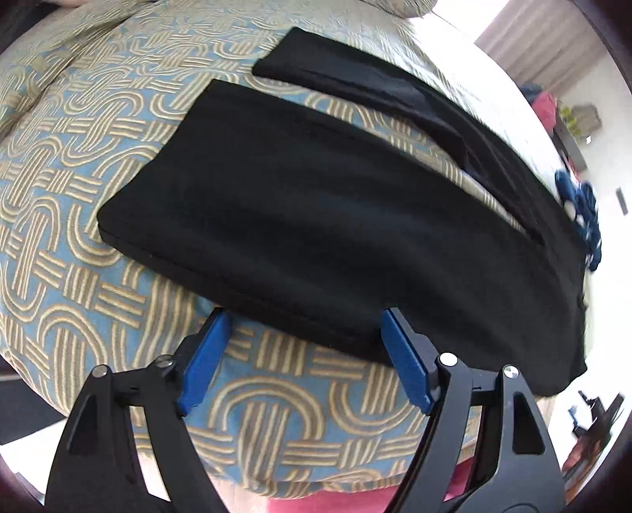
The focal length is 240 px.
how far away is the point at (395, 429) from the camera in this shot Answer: 10.9 cm
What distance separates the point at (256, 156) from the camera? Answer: 13.6 cm
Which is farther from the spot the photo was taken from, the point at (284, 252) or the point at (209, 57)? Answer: the point at (209, 57)
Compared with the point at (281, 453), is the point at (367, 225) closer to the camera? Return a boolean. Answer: false
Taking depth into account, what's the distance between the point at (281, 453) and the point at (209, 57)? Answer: 31.2 cm
